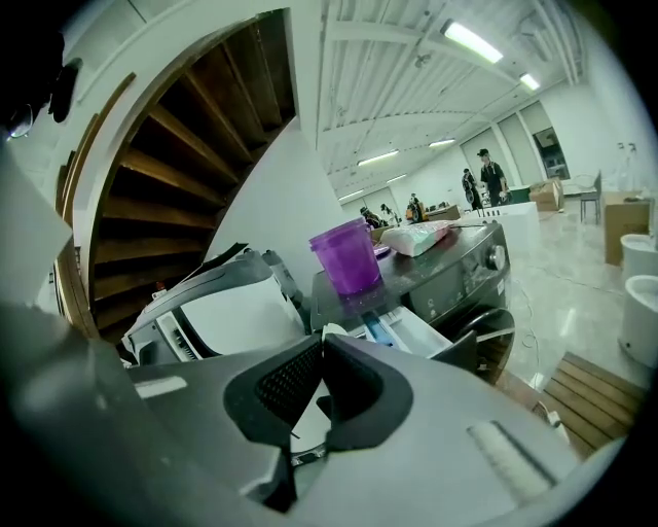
between pixel (306, 141) and the dark washing machine located at (458, 266) which is further from camera
pixel (306, 141)
What's the distance from my viewpoint to the pale detergent bag, in meters?
0.39
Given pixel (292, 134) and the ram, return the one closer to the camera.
Not in the image
Need the camera-distance difference: pixel (450, 163) minus the purple cup located at (348, 257). Give it in meters.
3.16
How far does the camera sit from pixel (359, 164), in meters?
3.34
